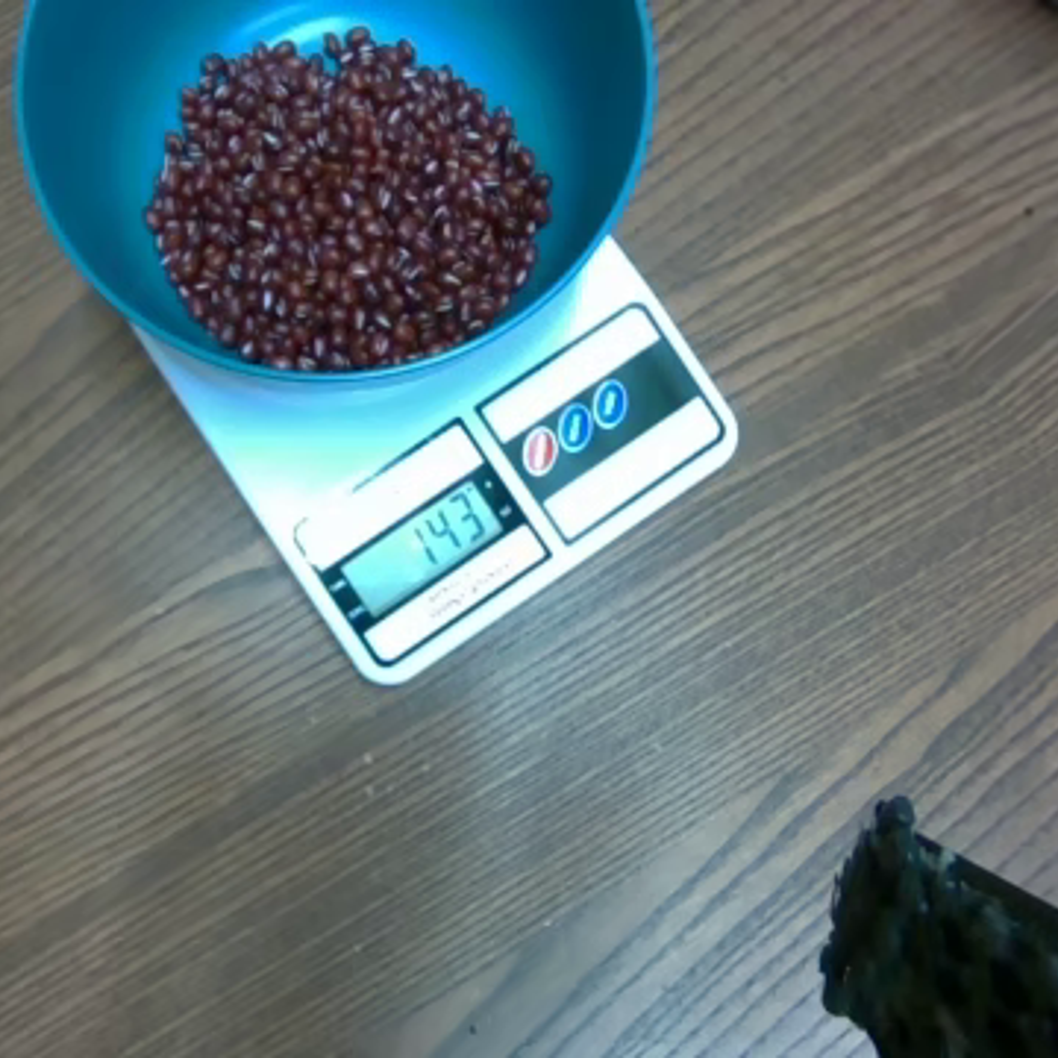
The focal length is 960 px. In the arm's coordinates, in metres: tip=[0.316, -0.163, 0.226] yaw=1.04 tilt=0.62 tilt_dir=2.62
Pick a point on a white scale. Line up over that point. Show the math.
White scale: pixel (442, 483)
Where the gripper would land: (406, 745)
Offset right in the picture ≈ 0.010 m
Offset up in the picture ≈ 0.085 m
Picture right, in the arm's axes = (cos(yaw), sin(yaw)) = (cos(1.04), sin(1.04)) = (0.506, 0.862)
Picture up, in the arm's axes = (-sin(yaw), cos(yaw)) = (-0.862, 0.506)
Move = offset right × picture right + offset up × picture up = 0.010 × (0.506, 0.862) + 0.085 × (-0.862, 0.506) = (-0.068, 0.052) m
Target = tip + move = (0.316, -0.163) + (-0.068, 0.052) = (0.248, -0.111) m
Length of the move = √((-0.068)² + 0.052²) = 0.086 m
Lined up to begin with (within 0.02 m)? 0.086 ≥ 0.02, so no
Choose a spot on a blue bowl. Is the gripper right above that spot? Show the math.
Blue bowl: pixel (553, 54)
Where the gripper would land: (406, 745)
Offset right in the picture ≈ 0.044 m
Offset up in the picture ≈ 0.210 m
Picture right, in the arm's axes = (cos(yaw), sin(yaw)) = (cos(1.04), sin(1.04)) = (0.506, 0.862)
Picture up, in the arm's axes = (-sin(yaw), cos(yaw)) = (-0.862, 0.506)
Move = offset right × picture right + offset up × picture up = 0.044 × (0.506, 0.862) + 0.210 × (-0.862, 0.506) = (-0.159, 0.144) m
Target = tip + move = (0.316, -0.163) + (-0.159, 0.144) = (0.157, -0.019) m
Length of the move = √((-0.159)² + 0.144²) = 0.215 m
Lined up (within 0.02 m)? 0.215 ≥ 0.02, so no
